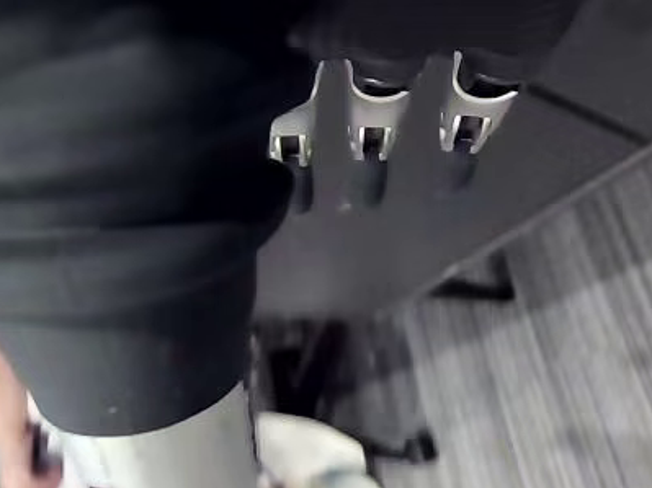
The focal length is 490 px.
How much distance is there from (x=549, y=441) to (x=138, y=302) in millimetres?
802

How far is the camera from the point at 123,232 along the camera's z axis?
6.8 cm

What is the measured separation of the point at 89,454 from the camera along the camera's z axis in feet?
0.33

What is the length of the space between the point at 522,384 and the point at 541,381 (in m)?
0.03

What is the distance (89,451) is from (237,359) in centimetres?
3.9

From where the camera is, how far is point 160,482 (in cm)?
10.1

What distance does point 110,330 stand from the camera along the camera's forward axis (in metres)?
0.08

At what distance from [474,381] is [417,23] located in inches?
34.03

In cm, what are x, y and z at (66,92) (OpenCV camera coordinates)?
(-2.9, -1.7, 5.5)

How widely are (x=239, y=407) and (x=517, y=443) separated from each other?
78.6cm

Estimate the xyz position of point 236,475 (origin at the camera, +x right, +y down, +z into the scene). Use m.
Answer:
(-0.023, 0.060, 0.120)

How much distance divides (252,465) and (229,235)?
0.09 m

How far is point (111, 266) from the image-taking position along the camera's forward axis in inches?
2.74

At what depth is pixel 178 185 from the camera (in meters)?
0.07

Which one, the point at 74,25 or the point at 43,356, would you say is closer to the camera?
the point at 74,25

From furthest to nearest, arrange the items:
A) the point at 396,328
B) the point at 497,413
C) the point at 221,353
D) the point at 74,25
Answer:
the point at 396,328, the point at 497,413, the point at 221,353, the point at 74,25

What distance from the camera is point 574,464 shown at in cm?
69.3

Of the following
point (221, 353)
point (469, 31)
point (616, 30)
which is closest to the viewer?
point (469, 31)

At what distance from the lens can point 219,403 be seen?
0.10 m

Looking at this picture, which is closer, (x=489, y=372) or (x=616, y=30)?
(x=616, y=30)

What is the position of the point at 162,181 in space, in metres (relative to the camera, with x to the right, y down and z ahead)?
(-0.021, -0.008, 0.064)

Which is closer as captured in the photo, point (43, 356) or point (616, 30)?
point (43, 356)

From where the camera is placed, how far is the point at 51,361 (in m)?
0.08
